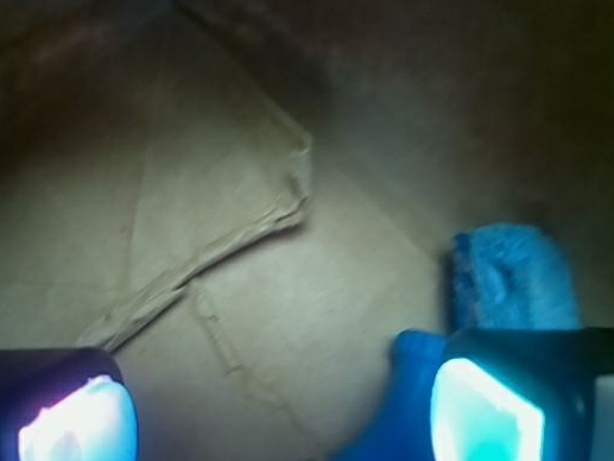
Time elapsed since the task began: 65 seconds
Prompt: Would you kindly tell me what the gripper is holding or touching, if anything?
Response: The gripper doesn't appear to be holding anything between its fingers.

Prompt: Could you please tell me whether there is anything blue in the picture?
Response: Yes, there is.

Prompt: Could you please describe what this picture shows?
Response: A dim, blurry close-up shows a creased, torn-looking tan surface with a fuzzy blue item and a smooth blue object near the lower right, and brightly lit gripper fingertips at the bottom corners.

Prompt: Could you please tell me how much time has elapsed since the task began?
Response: 65 seconds

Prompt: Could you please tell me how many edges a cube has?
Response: Twelve edges

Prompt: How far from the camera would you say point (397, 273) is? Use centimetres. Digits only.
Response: 11.7

